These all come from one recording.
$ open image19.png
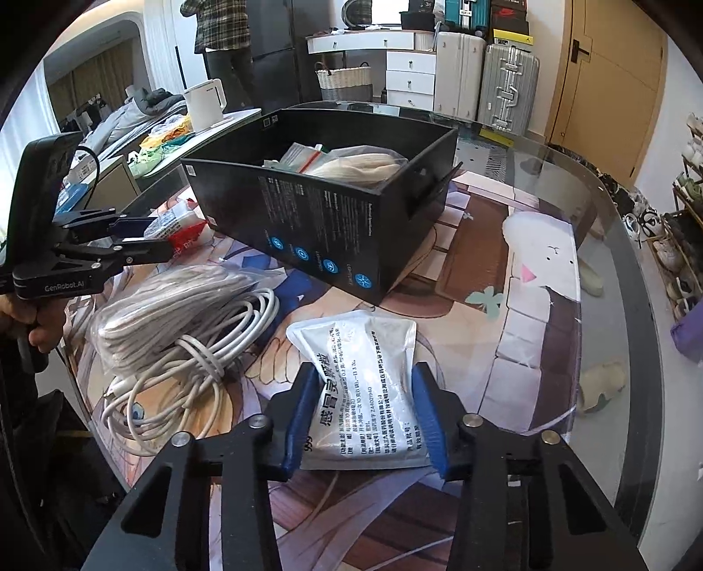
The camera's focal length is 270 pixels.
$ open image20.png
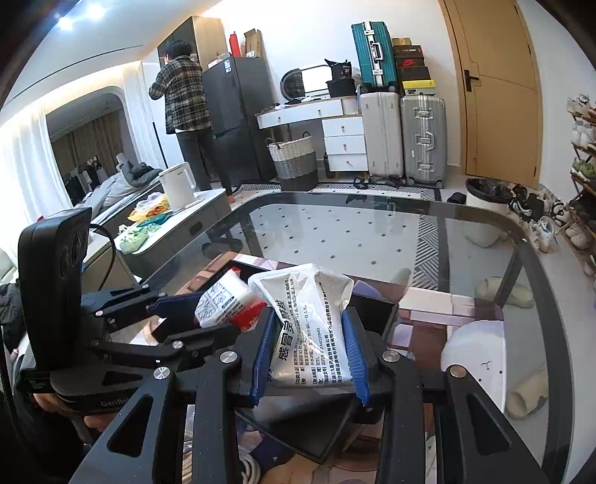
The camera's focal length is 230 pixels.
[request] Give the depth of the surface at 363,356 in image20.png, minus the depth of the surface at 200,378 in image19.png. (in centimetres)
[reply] -4.1 cm
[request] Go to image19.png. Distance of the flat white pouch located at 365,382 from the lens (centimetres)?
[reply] around 11.1 cm
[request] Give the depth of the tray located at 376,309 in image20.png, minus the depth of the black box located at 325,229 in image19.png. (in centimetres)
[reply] 3.3 cm
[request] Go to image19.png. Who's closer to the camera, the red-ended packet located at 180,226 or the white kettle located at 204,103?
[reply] the red-ended packet
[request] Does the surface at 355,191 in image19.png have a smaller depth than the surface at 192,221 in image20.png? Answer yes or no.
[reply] yes
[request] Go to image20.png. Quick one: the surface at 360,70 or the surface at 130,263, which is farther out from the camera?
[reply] the surface at 360,70
